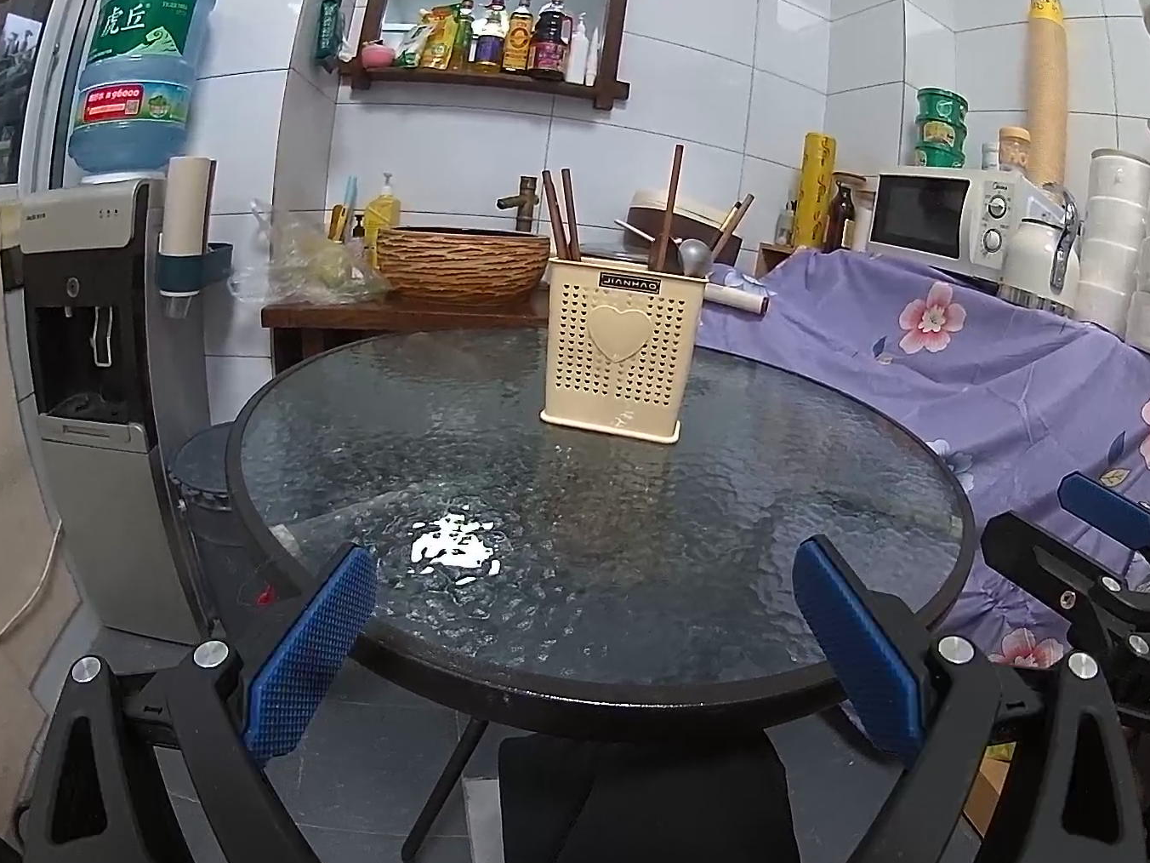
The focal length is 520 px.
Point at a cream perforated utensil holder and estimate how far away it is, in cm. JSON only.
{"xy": [622, 322], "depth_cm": 46.0}
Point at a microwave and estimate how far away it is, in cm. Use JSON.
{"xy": [953, 221], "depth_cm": 91.0}
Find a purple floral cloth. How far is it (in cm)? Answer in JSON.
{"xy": [1023, 398], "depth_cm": 61.5}
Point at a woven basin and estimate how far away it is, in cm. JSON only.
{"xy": [438, 264], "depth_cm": 95.5}
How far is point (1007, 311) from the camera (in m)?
0.706
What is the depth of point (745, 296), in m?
1.015
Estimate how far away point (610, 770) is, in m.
0.269
